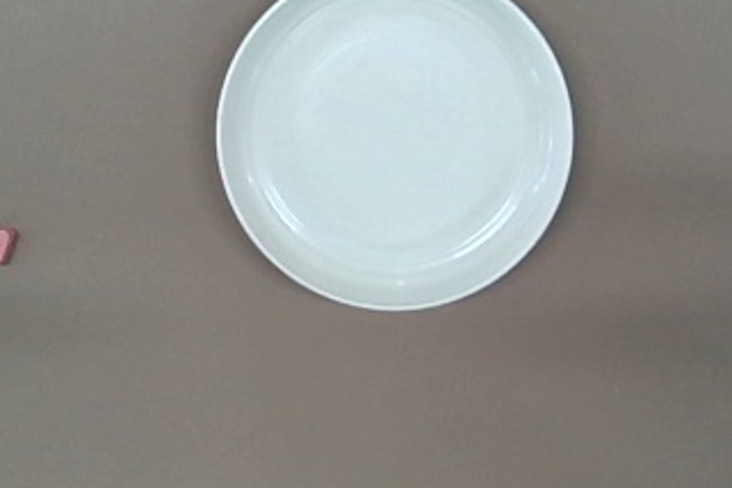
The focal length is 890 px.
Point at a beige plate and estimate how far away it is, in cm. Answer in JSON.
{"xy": [395, 131], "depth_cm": 51.1}
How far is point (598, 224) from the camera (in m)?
0.53
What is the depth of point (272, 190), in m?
0.52
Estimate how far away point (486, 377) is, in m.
0.55
